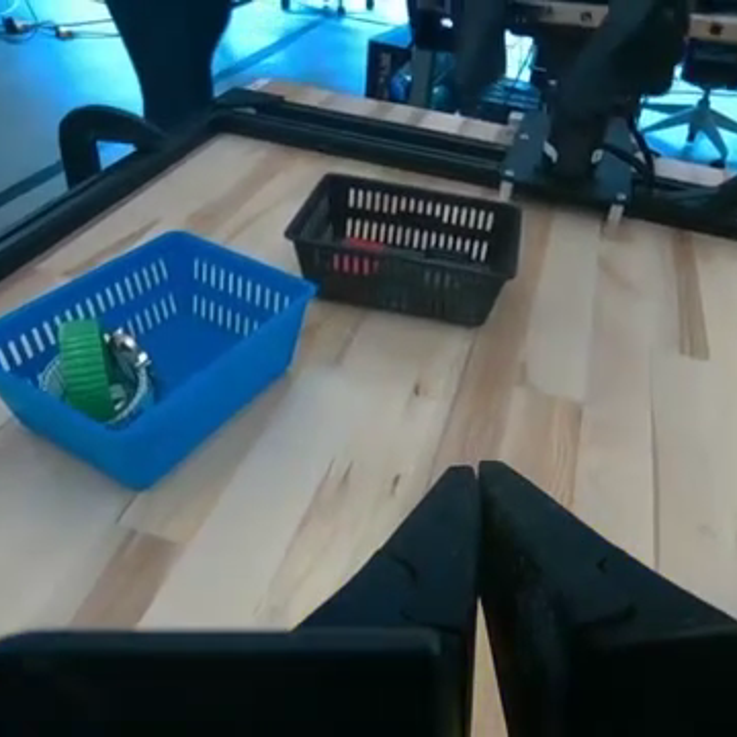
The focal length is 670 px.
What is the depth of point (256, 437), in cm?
36.9
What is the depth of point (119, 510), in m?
0.32
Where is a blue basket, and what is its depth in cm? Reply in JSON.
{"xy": [207, 306], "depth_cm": 42.9}
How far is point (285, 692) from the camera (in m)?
0.04
